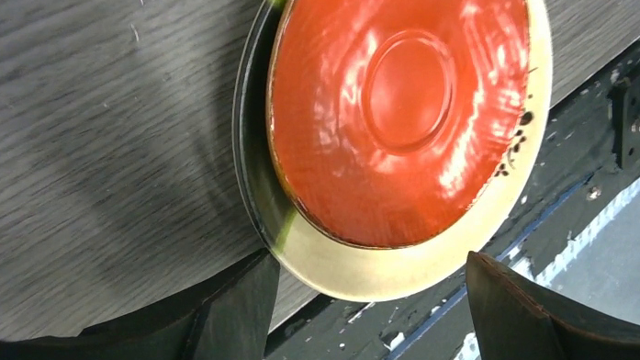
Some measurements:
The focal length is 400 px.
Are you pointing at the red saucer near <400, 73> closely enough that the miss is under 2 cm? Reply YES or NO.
NO
